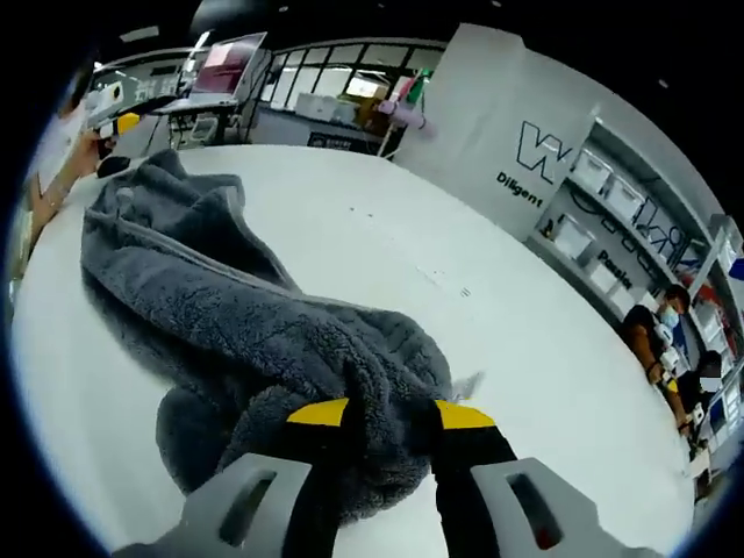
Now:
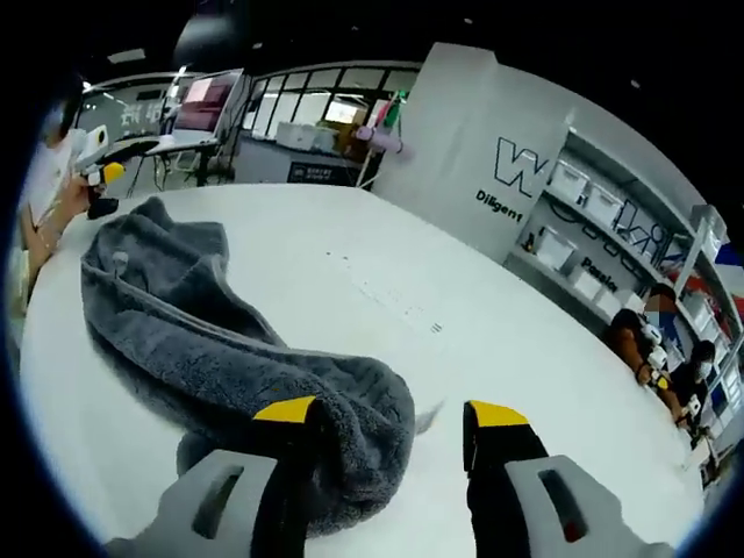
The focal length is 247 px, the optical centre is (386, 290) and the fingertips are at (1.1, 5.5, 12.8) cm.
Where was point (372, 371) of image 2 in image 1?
[401, 328]
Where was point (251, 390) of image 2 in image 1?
[258, 331]
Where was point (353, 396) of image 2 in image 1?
[383, 352]
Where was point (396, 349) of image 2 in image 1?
[425, 307]
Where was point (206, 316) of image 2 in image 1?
[214, 255]
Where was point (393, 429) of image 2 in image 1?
[429, 394]
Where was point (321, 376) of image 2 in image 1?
[346, 325]
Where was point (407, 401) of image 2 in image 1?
[442, 363]
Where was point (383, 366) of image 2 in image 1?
[413, 323]
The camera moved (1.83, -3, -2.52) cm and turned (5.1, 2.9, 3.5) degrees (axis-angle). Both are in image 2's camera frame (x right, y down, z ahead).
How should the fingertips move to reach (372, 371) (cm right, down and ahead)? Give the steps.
Same point in image 1: (401, 328)
Lens distortion: too large to triangulate
Depth by eye ≈ 22.2 cm
Right of the camera ≈ -1.3 cm
Down from the camera ≈ 7.7 cm
Offset = (right, down, depth) - fingertips = (-1.3, 7.7, 22.2) - (1.1, 5.5, 12.8) = (-2.4, 2.2, 9.4) cm
Between the fingers? no
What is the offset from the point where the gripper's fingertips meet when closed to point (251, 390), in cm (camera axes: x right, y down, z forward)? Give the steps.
Same point in image 1: (258, 331)
Lens distortion: too large to triangulate
Depth by eye ≈ 14.0 cm
Right of the camera ≈ -9.2 cm
Down from the camera ≈ 6.8 cm
Offset = (right, down, depth) - fingertips = (-9.2, 6.8, 14.0) - (1.1, 5.5, 12.8) = (-10.3, 1.3, 1.2) cm
Between the fingers? no
